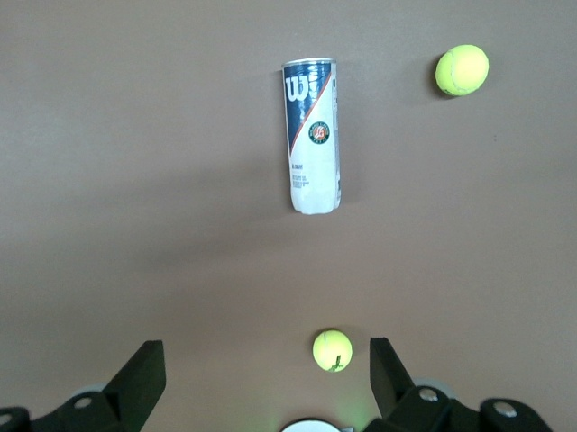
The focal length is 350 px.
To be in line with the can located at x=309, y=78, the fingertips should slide 3.9 cm right.
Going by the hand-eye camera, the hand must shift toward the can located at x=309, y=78 up.
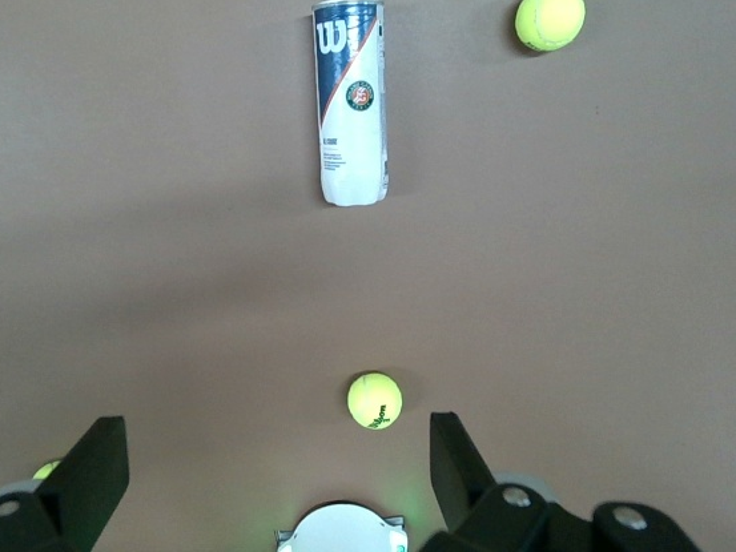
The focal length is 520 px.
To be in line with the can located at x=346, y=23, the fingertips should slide 4.8 cm right.
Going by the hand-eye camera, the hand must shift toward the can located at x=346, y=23 up.
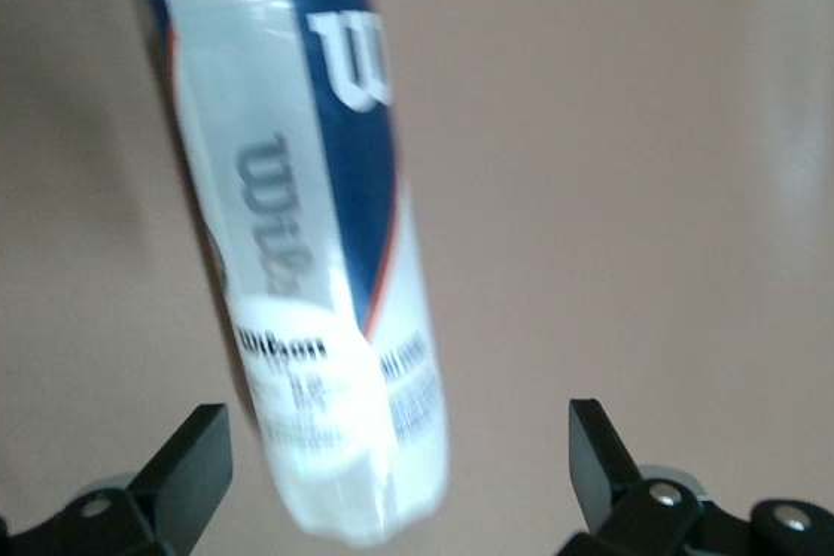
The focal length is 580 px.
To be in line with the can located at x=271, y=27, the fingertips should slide 4.2 cm left.
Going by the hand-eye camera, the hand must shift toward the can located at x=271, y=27 up.
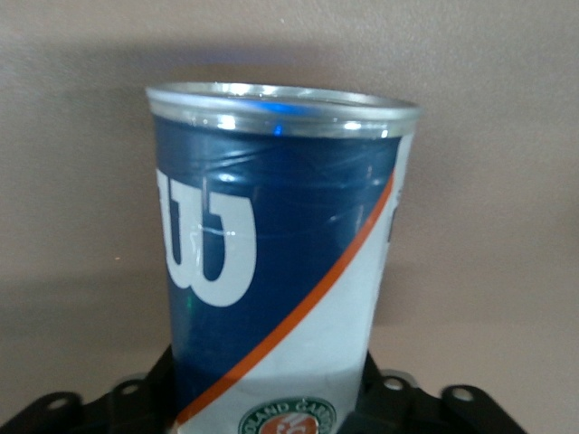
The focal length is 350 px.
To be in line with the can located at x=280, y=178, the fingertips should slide 0.8 cm right.
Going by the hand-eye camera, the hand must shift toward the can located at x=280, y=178 up.
